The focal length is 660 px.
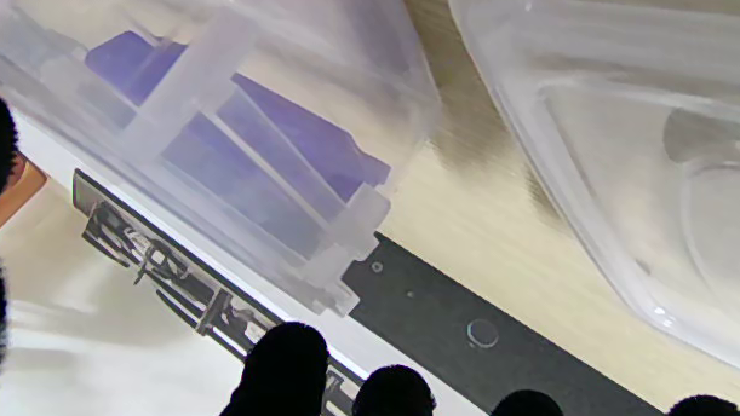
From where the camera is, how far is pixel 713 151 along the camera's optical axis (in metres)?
0.113

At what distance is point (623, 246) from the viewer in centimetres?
16.2

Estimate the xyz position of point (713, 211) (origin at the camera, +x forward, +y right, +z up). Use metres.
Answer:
(0.128, 0.063, 0.000)

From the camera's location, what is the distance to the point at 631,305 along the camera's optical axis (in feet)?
0.628

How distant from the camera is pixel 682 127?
4.40 inches

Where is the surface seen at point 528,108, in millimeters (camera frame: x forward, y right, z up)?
(135, 31, 20)

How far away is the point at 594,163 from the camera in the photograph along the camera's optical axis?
0.453 feet

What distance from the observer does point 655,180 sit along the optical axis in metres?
0.130

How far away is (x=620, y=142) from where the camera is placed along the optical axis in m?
0.126

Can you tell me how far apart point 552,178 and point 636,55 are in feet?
0.173

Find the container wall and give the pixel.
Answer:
(200, 133)

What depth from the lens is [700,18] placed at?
90 mm
